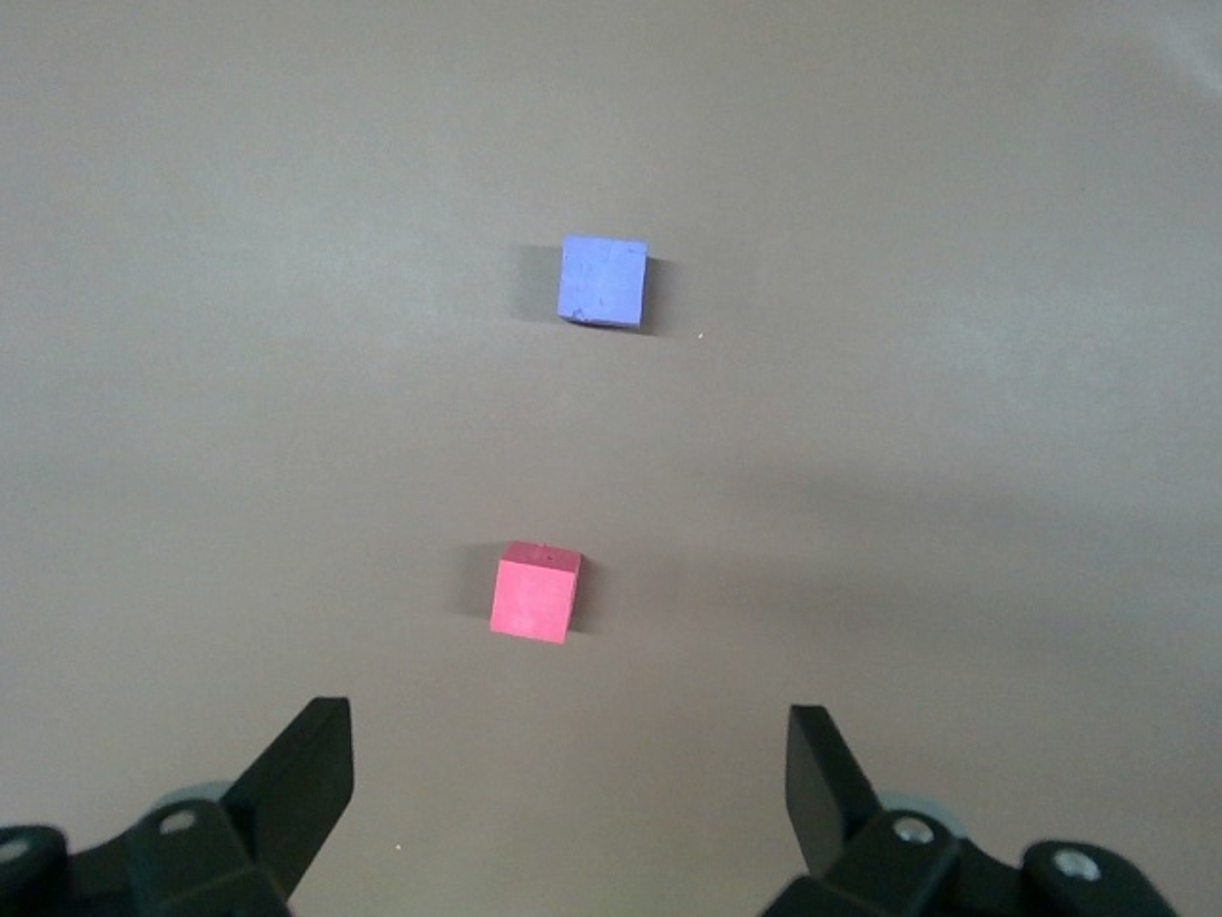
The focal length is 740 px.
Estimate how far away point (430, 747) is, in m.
0.66
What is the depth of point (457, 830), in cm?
66.7
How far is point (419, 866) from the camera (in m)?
0.67
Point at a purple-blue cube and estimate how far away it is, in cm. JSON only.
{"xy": [604, 268], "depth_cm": 54.1}
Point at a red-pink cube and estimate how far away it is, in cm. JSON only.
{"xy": [537, 574], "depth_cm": 57.3}
